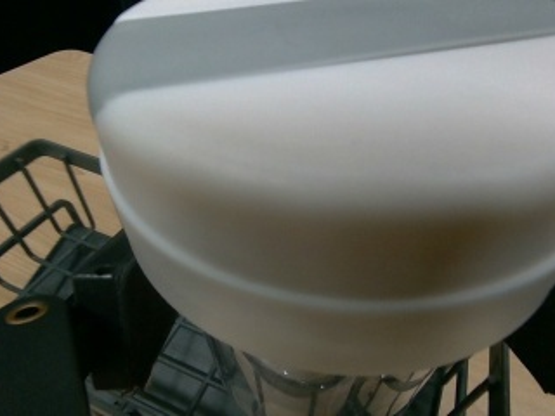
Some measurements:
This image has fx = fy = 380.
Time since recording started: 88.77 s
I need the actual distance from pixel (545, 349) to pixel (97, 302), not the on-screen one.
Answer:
86 millimetres
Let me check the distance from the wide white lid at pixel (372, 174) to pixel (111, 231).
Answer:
277 millimetres
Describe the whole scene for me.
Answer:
A big rounded white top with a grey band across it fills most of the view, with something clear and see-through beneath it. Behind and below is a dark wire basket on a light wood-look surface. Dark gripper parts show at the edges, one with a brass-coloured ring.
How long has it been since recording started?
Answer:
88.77 s
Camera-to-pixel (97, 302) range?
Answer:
69 millimetres
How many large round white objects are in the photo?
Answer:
There is one large round white object.
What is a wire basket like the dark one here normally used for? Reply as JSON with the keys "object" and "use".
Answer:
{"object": "wire basket", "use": "holding and carrying items"}
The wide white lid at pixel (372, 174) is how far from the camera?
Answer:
41 millimetres
